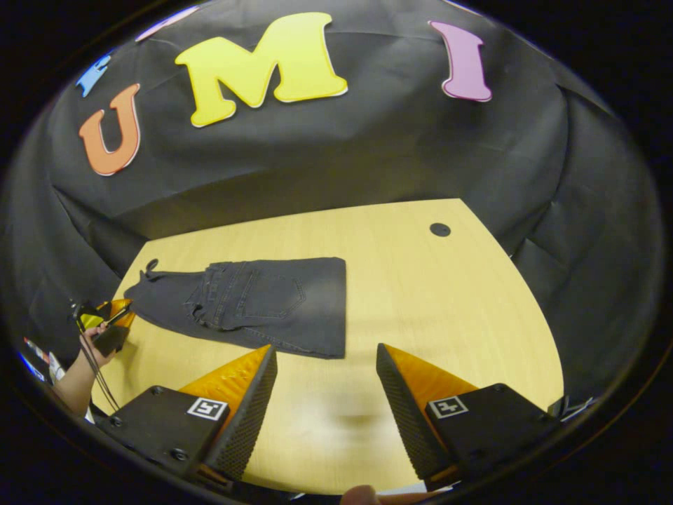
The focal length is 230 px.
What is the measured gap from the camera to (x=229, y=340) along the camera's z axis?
36.7 centimetres

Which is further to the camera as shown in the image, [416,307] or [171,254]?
[171,254]

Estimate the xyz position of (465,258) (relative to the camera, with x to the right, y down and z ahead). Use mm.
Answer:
(306, 14, 473)

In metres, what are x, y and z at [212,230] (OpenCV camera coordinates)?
(-0.404, -0.085, 0.659)

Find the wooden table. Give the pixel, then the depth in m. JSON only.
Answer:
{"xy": [437, 308], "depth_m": 0.387}

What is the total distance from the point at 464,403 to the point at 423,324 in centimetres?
33.0

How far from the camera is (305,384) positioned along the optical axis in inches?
12.02

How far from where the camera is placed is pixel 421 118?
1.390 feet

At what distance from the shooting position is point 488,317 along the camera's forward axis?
0.350 metres

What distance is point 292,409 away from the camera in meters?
0.271

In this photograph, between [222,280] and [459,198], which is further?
[459,198]

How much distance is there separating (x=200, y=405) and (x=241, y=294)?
389 mm

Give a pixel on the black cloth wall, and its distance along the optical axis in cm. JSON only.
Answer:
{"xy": [325, 162], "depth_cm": 51.4}

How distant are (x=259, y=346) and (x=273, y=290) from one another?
5.06 inches

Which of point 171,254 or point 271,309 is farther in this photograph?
point 171,254

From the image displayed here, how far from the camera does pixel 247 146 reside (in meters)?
0.452

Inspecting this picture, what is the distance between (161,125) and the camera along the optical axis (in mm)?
354

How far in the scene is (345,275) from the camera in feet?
1.555

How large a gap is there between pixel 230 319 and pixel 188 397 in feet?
1.145
